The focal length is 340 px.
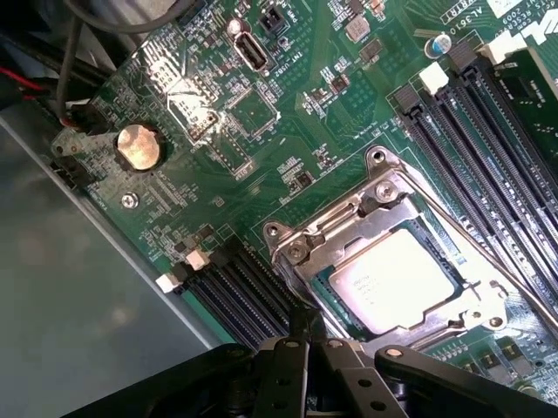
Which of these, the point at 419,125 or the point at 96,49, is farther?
the point at 96,49

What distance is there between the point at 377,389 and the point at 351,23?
12.0 centimetres

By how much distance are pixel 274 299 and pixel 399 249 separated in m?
0.064

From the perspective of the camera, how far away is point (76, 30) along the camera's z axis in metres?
0.121

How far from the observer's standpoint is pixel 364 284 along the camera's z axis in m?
0.152

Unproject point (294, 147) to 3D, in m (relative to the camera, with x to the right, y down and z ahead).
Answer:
(0.007, -0.028, 0.145)

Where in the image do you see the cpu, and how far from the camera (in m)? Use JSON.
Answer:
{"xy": [394, 279], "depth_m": 0.149}

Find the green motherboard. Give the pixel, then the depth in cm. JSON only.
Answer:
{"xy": [201, 114], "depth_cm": 14.7}

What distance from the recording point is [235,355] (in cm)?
9.9

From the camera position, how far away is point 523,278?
0.146m

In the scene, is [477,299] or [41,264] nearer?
[477,299]

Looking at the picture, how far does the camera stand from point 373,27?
0.127 meters

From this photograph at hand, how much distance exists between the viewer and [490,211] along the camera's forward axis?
13.9cm

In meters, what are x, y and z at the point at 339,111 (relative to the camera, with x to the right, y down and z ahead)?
(0.025, -0.041, 0.138)

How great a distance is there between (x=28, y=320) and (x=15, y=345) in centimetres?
2.3

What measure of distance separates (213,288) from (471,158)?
0.127m

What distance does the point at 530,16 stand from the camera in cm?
11.9

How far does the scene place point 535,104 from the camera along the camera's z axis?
0.109 metres
